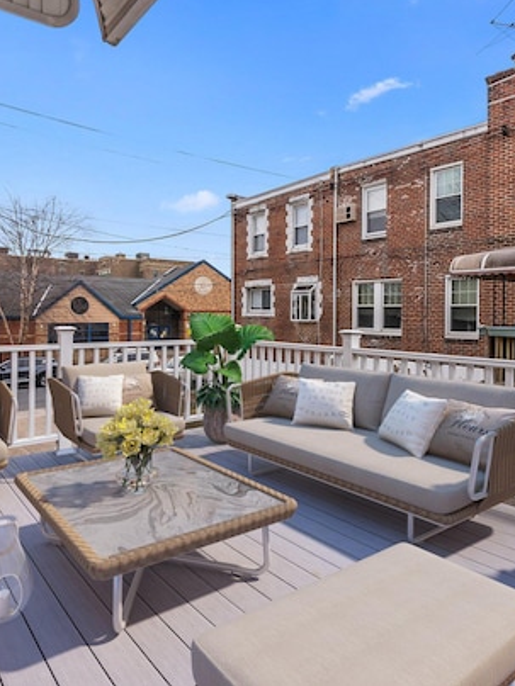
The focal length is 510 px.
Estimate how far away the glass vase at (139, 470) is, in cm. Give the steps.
Endpoints: (139, 452), (139, 492)
Actual size ~ 22.4 cm
Size in pixels = 492 - 452 = 40 px
Depth = focal length * actual size / size in pixels = 510 * 22.4 / 40 = 285.6 cm
